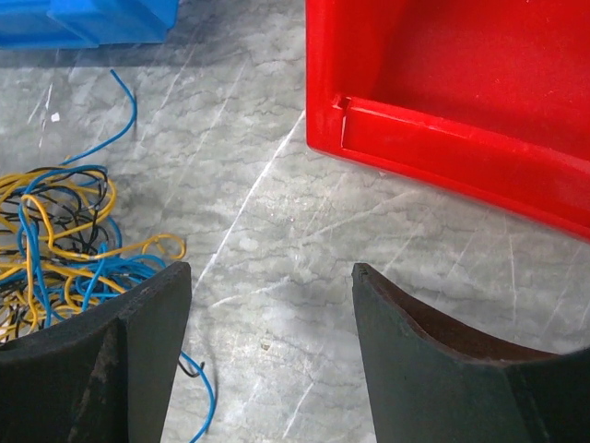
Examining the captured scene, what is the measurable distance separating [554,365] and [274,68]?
0.616 ft

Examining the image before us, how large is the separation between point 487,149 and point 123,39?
0.17 metres

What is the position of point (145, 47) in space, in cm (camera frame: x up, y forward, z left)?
(9.9, 22.4, 8.6)

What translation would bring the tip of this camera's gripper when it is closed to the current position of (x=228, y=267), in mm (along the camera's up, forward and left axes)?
(-5, 55, 25)

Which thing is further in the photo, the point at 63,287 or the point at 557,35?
the point at 63,287

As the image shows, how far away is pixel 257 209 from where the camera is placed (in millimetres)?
200

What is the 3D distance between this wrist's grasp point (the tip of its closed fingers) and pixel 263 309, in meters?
0.06

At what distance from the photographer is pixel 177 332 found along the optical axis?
0.421 feet

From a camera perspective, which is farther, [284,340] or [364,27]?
[284,340]

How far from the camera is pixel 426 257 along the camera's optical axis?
0.18 metres

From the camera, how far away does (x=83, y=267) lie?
0.625ft

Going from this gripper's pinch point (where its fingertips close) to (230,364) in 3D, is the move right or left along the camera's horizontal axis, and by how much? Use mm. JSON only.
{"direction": "left", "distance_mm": 23}

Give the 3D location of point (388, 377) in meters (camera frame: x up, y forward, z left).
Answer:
(-0.038, 0.096, -0.022)

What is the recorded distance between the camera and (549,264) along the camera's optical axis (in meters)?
0.16

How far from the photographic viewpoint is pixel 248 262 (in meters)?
0.20

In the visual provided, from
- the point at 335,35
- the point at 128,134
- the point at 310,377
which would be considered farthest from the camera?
the point at 128,134

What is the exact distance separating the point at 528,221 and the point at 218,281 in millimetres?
144

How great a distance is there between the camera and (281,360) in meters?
0.19

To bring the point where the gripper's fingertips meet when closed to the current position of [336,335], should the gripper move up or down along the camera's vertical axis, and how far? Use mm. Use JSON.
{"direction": "down", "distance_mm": 35}

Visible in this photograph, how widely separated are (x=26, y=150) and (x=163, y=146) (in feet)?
0.34

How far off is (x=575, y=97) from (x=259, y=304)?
0.532 feet

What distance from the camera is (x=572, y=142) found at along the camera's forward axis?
0.527 feet

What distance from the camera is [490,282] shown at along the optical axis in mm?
168

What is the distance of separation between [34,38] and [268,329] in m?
0.20

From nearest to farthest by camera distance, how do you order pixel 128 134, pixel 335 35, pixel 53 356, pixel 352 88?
pixel 53 356 < pixel 335 35 < pixel 352 88 < pixel 128 134

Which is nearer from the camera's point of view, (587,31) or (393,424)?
(393,424)

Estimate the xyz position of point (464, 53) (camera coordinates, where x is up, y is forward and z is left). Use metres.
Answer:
(0.073, 0.174, -0.073)
